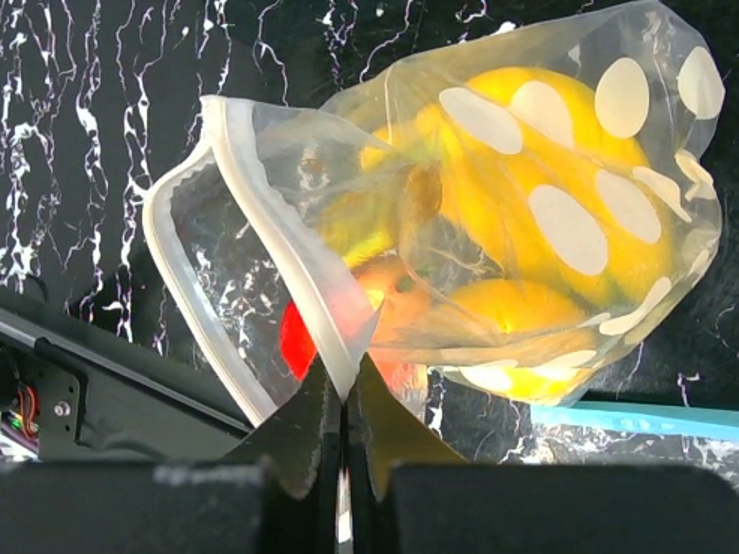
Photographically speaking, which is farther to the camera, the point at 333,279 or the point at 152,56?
the point at 152,56

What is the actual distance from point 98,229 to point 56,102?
115 mm

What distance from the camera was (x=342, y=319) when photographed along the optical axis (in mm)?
128

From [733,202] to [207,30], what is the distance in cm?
35.9

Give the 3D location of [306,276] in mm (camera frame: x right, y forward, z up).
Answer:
(-14, 128, 0)

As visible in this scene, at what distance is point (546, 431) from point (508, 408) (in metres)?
0.03

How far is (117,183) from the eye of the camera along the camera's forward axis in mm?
477

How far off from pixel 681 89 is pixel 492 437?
23.2 centimetres

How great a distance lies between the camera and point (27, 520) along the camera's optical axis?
0.03m

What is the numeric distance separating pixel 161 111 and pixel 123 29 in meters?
0.07

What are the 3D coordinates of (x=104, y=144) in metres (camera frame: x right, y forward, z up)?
(-0.220, 0.477, 0.110)

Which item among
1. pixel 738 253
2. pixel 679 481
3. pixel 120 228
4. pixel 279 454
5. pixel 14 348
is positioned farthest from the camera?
pixel 14 348

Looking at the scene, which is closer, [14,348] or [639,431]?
[639,431]

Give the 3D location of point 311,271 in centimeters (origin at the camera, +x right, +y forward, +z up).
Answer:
(-1.3, 12.9, 0.1)

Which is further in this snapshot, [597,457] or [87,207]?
[87,207]

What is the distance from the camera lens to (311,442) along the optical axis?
0.09m

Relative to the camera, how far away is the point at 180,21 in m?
0.43

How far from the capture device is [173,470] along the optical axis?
0.03m

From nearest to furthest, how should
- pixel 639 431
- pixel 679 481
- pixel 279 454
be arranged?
pixel 679 481, pixel 279 454, pixel 639 431

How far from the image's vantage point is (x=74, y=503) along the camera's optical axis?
0.03m

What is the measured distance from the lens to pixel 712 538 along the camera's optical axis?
0.03 metres

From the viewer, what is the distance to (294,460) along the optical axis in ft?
0.26

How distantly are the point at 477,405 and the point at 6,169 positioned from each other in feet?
1.53
